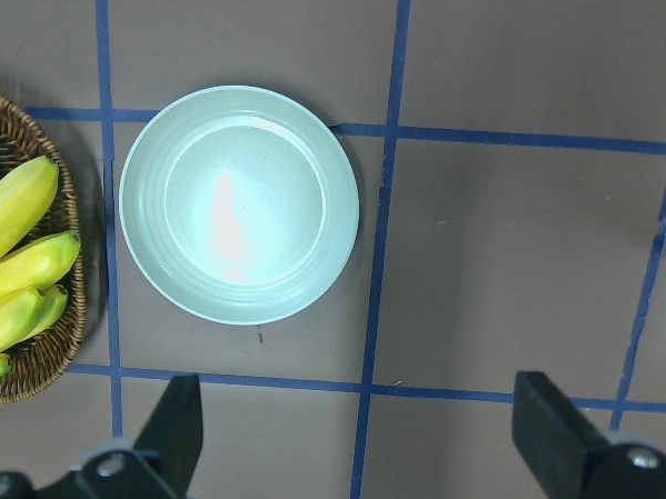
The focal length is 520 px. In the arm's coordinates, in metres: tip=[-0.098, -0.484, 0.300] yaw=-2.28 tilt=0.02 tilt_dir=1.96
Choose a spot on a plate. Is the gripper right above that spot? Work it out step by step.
Plate: at (239, 203)
Going straight down, the gripper lands at: (344, 227)
Gap right in the picture ≈ -0.089 m
Gap up in the picture ≈ 0.020 m
Picture right, in the arm's axes = (cos(yaw), sin(yaw)) = (cos(-2.28), sin(-2.28)) = (-0.651, -0.759)
Picture up, in the arm's axes = (-sin(yaw), cos(yaw)) = (0.759, -0.651)
Move = gap right * picture right + gap up * picture up = -0.089 * (-0.651, -0.759) + 0.020 * (0.759, -0.651) = (0.073, 0.055) m
New position = tip + move = (-0.098, -0.484) + (0.073, 0.055) = (-0.025, -0.429) m
Length of the move = sqrt(0.073^2 + 0.055^2) = 0.091 m
Lined up (within 0.02 m)? 0.091 >= 0.02, so no
